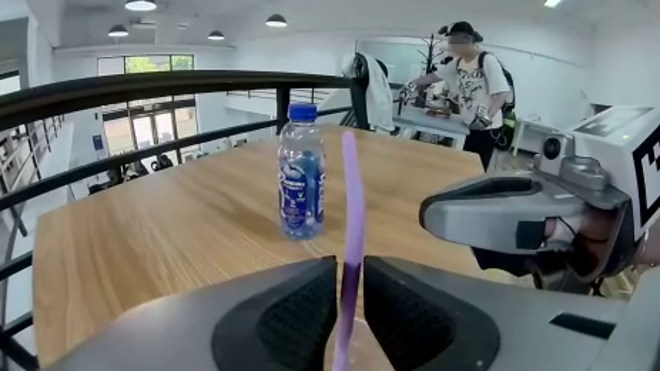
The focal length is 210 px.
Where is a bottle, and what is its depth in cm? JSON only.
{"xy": [300, 156], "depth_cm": 29.0}
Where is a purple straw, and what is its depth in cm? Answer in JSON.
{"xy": [357, 257], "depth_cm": 10.2}
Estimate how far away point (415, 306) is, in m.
0.068
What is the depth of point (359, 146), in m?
0.865
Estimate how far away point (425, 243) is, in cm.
35.0
